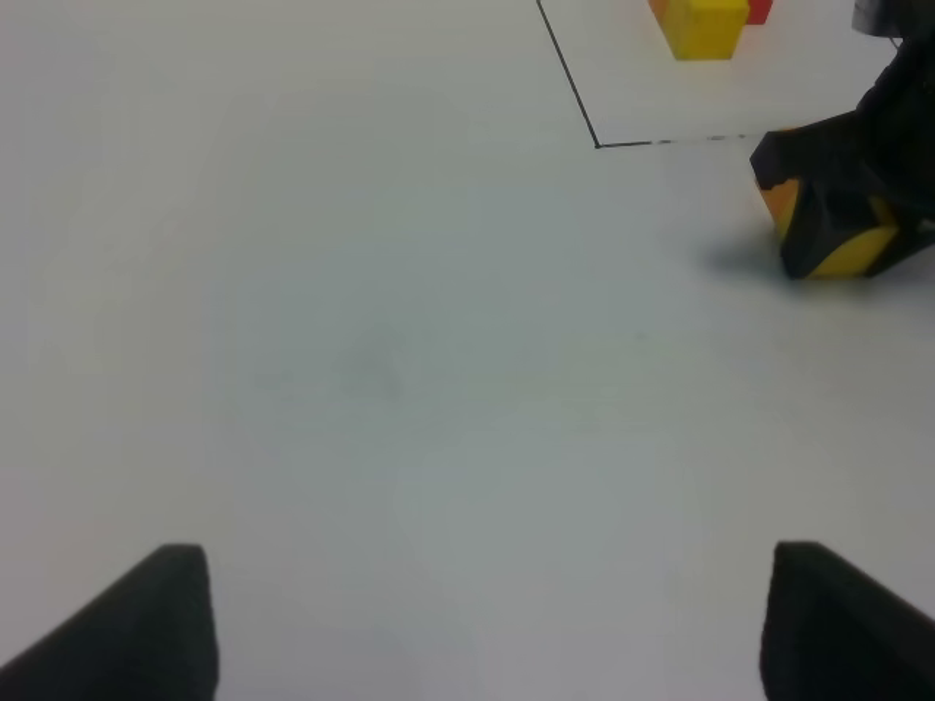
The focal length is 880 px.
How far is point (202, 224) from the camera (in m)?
0.47
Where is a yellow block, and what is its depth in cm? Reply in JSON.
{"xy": [699, 28], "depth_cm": 58.6}
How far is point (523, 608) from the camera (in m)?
0.36
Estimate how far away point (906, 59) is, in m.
0.37
